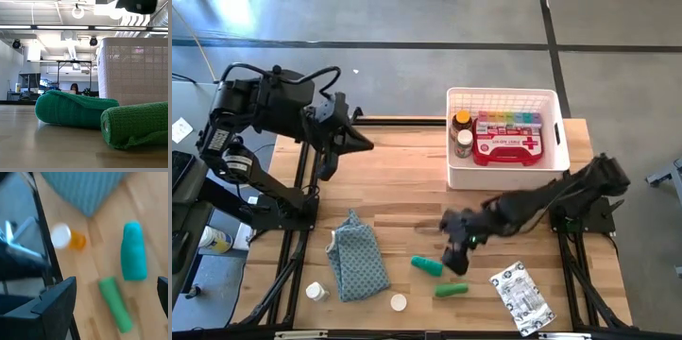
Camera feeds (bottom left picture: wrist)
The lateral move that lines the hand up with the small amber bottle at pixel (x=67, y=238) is 8 cm to the left.
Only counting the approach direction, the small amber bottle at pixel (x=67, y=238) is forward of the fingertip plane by 19 cm.
